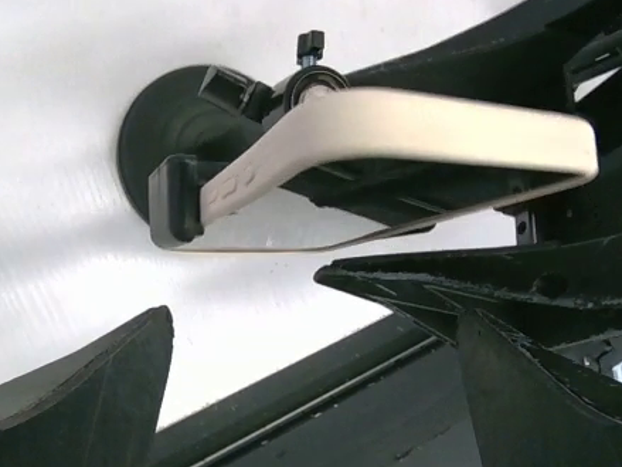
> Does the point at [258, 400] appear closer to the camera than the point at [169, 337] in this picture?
no
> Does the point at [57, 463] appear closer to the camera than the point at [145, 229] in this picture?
yes
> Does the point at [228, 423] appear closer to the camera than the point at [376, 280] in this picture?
no
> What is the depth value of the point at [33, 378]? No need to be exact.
approximately 10 cm
